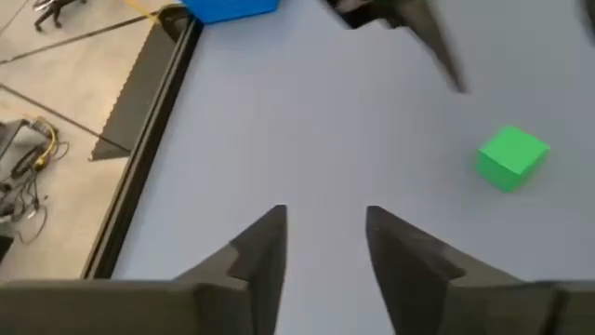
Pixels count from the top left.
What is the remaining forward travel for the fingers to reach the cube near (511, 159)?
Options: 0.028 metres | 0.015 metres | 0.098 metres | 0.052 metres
0.098 metres
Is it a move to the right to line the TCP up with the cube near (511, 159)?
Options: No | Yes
Yes
